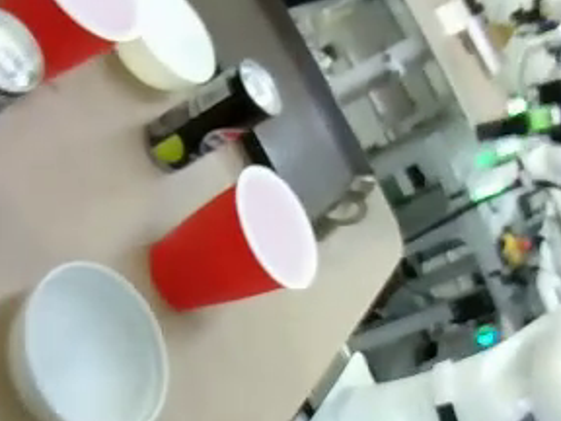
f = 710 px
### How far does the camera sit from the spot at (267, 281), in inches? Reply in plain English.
19.1 inches.

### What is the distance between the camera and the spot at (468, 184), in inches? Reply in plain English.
Its depth is about 111.4 inches.

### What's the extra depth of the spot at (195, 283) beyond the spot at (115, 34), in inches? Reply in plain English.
About 3.5 inches.

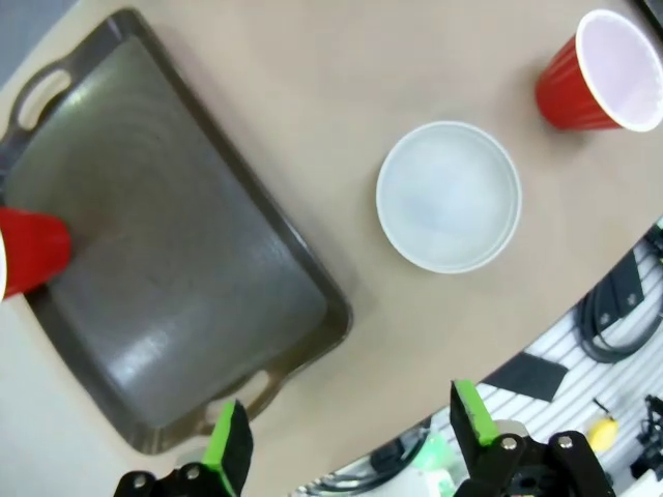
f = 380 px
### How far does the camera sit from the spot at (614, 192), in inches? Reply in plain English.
11.1 inches.

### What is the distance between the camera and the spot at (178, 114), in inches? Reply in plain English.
Its depth is about 10.9 inches.

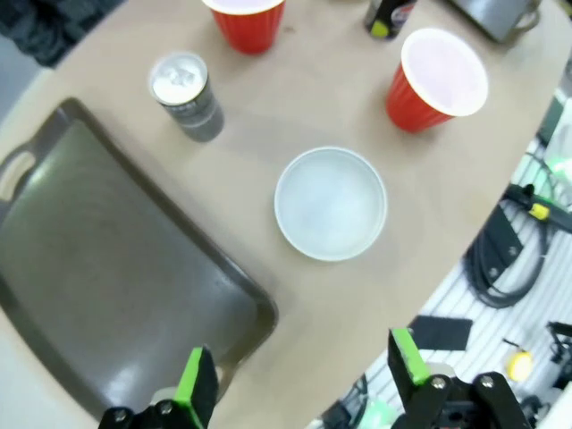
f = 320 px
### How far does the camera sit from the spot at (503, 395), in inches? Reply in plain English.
2.8 inches.

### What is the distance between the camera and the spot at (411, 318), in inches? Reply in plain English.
Its depth is about 13.2 inches.

